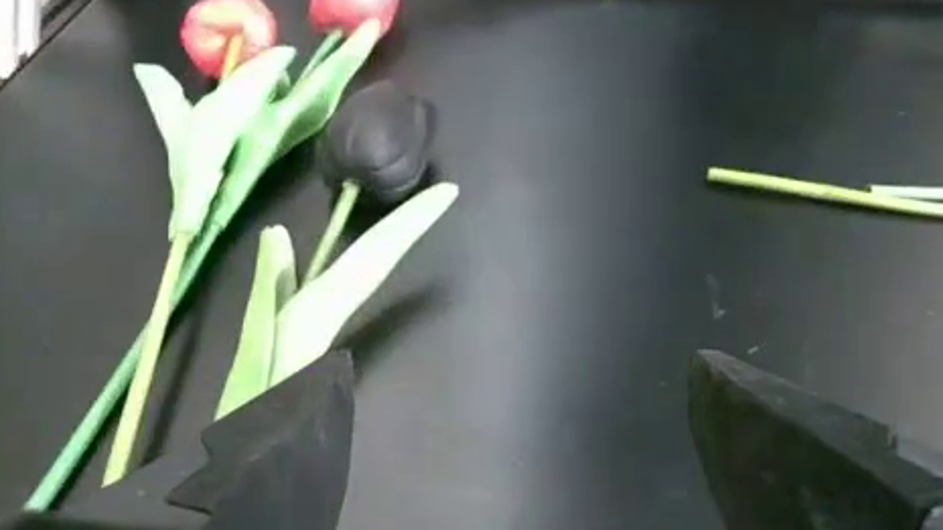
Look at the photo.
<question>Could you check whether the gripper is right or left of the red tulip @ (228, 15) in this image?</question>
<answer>Right.</answer>
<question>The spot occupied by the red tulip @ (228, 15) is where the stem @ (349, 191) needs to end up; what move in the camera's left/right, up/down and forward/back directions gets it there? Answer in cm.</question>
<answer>Left 4.7 cm, up 6.3 cm and forward 2.9 cm.</answer>
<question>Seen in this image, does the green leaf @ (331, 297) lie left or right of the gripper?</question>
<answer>Left.</answer>
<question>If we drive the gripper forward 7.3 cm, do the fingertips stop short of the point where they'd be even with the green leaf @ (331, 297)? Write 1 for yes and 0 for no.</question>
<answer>0</answer>
